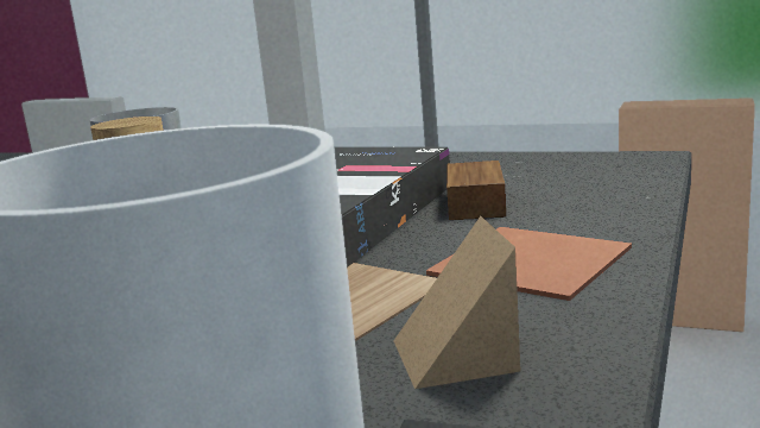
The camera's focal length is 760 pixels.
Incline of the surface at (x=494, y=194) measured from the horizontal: 90°
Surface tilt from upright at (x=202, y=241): 0°
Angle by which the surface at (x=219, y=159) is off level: 90°
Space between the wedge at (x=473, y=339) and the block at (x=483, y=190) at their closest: 6.2 inches
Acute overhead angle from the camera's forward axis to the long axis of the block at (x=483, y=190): 7°
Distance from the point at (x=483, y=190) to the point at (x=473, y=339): 8.0 inches
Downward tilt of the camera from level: 16°
